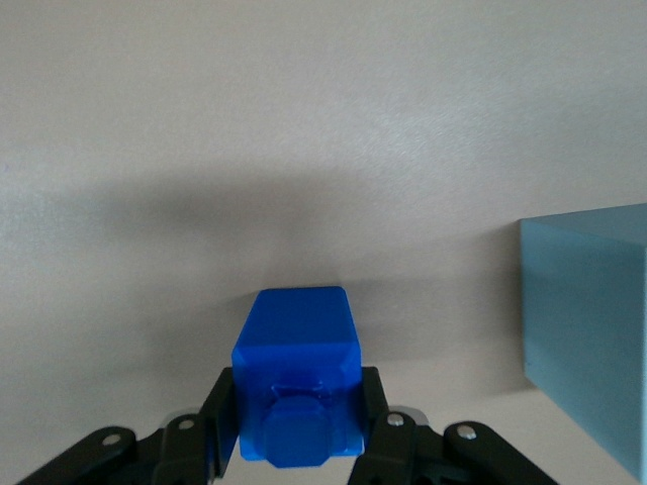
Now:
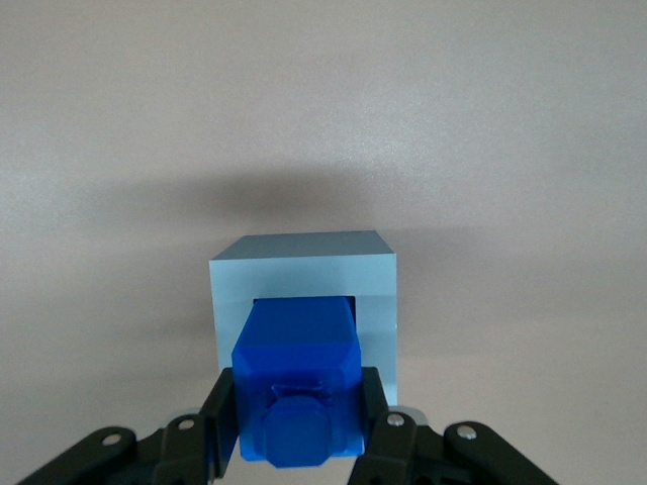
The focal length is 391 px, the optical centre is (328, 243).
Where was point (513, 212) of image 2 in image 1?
out of view
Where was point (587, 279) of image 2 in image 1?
out of view
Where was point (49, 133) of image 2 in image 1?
[254, 54]
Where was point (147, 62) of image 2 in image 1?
out of view
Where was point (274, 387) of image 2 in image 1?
moved
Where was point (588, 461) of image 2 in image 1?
out of view
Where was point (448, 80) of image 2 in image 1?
out of view
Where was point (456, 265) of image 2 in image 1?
out of view
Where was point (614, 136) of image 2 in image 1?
out of view
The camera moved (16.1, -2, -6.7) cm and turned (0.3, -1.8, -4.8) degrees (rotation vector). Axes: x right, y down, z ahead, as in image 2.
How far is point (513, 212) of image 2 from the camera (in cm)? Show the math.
Match in image 1: out of view, so can't triangulate
Depth by eye: about 26.0 cm
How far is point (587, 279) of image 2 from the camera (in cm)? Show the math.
Match in image 1: out of view, so can't triangulate
Depth by eye: about 26.8 cm
